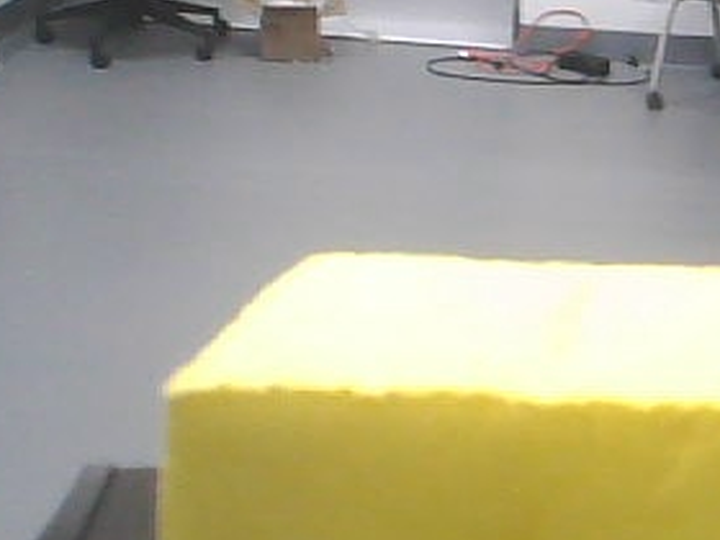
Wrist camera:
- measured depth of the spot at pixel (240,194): 2.94 m
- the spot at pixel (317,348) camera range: 0.08 m
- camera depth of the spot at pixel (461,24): 4.09 m
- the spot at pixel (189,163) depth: 3.12 m
